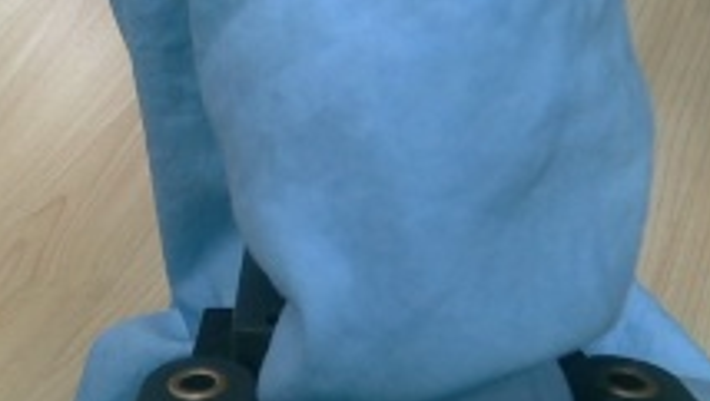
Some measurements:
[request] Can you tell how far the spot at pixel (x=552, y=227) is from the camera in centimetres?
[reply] The camera is 7.4 cm from the spot at pixel (x=552, y=227).
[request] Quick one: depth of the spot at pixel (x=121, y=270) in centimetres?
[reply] About 28.5 cm.
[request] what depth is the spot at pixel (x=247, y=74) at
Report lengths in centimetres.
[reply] Somewhere near 7.2 cm.
